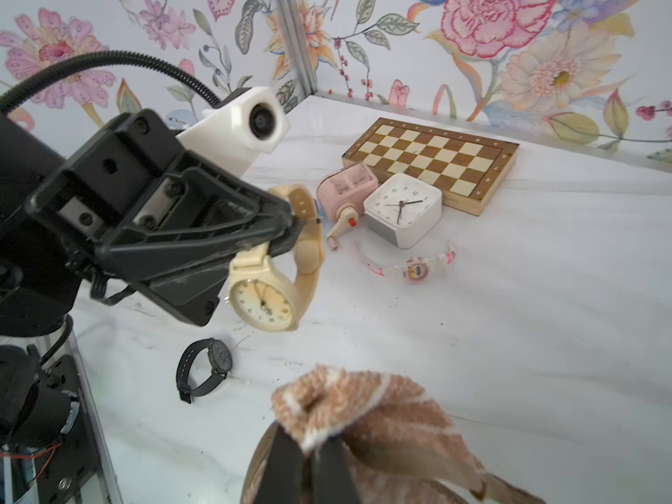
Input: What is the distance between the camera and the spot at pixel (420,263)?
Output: 38.6 cm.
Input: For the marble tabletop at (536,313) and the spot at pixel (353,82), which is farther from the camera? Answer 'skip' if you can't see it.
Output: The spot at pixel (353,82).
